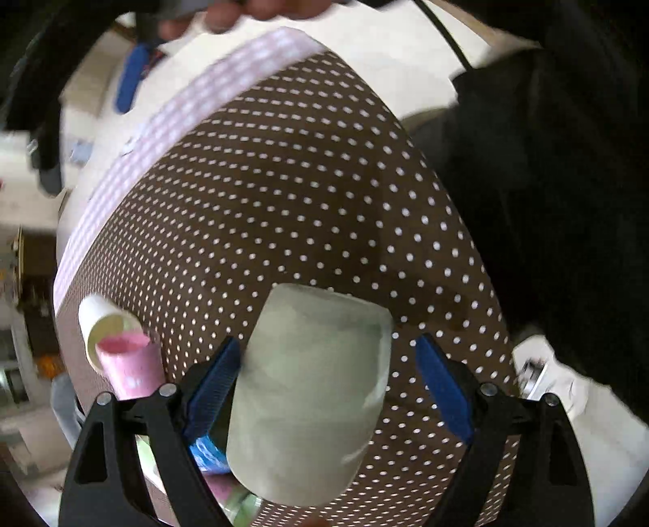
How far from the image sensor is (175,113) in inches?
6.64

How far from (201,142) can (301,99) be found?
83mm

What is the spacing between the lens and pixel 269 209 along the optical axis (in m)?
0.14

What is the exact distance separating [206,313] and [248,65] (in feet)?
0.65

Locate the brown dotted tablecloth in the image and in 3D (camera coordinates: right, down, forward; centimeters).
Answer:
(284, 203), at (-2.3, -3.9, 13.6)

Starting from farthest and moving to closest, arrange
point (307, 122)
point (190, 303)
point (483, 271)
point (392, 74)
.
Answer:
1. point (392, 74)
2. point (190, 303)
3. point (307, 122)
4. point (483, 271)

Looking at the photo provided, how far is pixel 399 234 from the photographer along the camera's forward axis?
0.12m

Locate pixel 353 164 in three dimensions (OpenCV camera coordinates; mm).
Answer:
(15, -58, 125)

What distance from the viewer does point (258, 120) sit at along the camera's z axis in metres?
0.14

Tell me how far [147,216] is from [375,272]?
19.1 centimetres

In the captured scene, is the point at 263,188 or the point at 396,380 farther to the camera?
the point at 263,188

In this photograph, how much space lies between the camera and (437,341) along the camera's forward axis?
11.4 centimetres

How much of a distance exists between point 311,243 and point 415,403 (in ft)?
0.34

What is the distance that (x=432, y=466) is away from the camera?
0.357ft

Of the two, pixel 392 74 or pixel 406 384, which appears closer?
pixel 406 384

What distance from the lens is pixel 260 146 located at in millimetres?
140

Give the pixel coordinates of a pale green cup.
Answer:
(312, 389)

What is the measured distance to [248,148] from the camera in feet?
0.47

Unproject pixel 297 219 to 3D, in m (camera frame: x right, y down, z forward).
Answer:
(-0.016, -0.029, 0.134)
